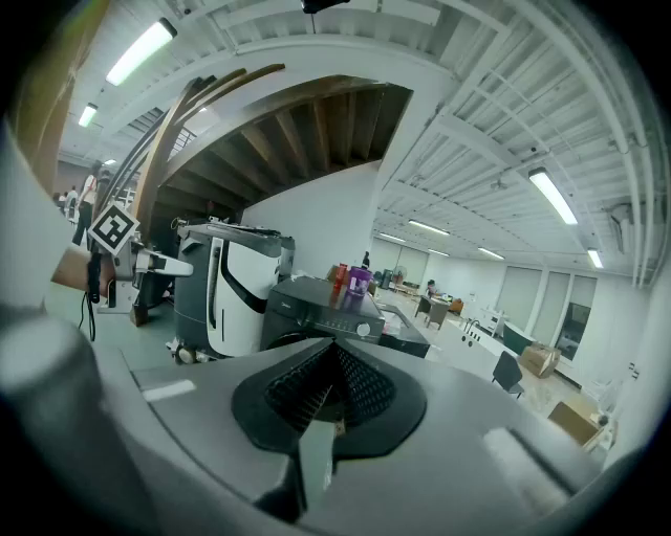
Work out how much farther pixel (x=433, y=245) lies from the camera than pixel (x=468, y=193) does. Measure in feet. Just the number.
11.5

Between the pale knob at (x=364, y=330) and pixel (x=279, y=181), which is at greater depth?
pixel (x=279, y=181)

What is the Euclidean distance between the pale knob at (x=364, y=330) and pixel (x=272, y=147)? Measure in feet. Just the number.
5.5

